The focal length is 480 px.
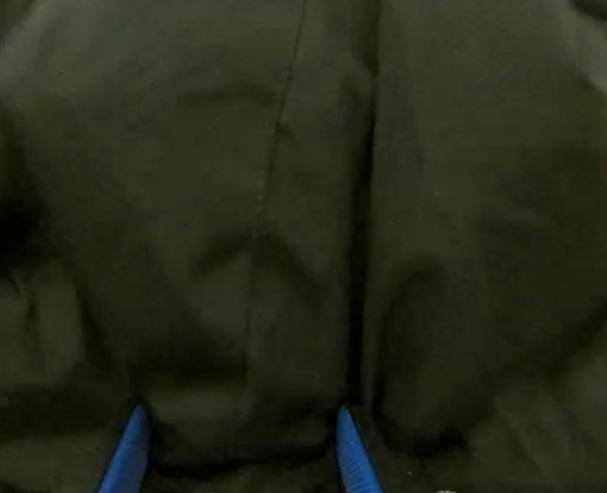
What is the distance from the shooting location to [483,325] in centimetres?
10.1

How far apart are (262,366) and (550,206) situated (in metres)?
0.073

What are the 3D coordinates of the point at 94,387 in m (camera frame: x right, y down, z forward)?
(-0.051, 0.034, 0.109)

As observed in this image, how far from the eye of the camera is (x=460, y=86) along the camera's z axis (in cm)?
9.9

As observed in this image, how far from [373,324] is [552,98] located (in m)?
0.066

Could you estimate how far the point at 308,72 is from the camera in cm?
10.0

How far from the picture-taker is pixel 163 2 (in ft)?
0.334

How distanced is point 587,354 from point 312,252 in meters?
0.073

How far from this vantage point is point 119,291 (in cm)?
10.6

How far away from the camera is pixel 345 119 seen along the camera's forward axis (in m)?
0.101

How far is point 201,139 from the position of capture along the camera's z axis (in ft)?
0.331

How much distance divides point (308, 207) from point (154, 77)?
44 mm

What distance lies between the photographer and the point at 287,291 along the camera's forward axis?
10.2 centimetres

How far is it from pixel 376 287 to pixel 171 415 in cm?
5.5

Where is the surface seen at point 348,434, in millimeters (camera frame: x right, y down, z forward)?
(10, 41, 102)

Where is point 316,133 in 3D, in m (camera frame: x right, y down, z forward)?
(0.003, -0.024, 0.100)

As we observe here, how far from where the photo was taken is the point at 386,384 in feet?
0.354

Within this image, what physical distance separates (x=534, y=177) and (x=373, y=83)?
0.134 ft
